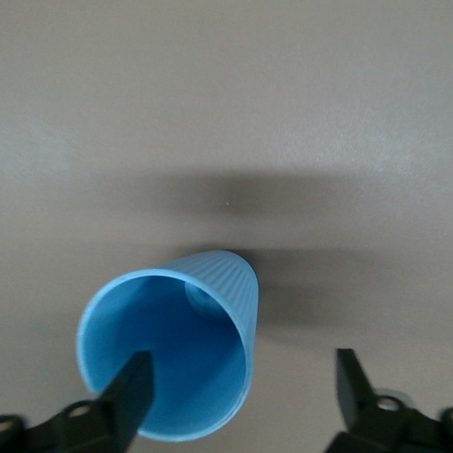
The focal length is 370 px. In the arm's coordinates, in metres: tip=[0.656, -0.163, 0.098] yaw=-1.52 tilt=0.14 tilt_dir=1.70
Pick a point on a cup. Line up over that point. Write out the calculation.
Cup: pixel (187, 310)
Where the gripper would land: (244, 360)
Error right in the picture: about -0.062 m
Error up in the picture: about -0.014 m, ignoring height (the point only appears above the landing spot because of the viewpoint)
Picture right, in the arm's axes = (cos(yaw), sin(yaw)) = (cos(-1.52), sin(-1.52)) = (0.051, -0.999)
Picture up, in the arm's axes = (-sin(yaw), cos(yaw)) = (0.999, 0.051)
Move = error right * picture right + error up * picture up = -0.062 * (0.051, -0.999) + (-0.014) * (0.999, 0.051) = (-0.017, 0.061) m
New position = tip + move = (0.656, -0.163) + (-0.017, 0.061) = (0.639, -0.102) m
Distance to move = sqrt((-0.017)^2 + 0.061^2) = 0.063 m
Lined up to begin with (within 0.02 m)? 0.063 >= 0.02, so no
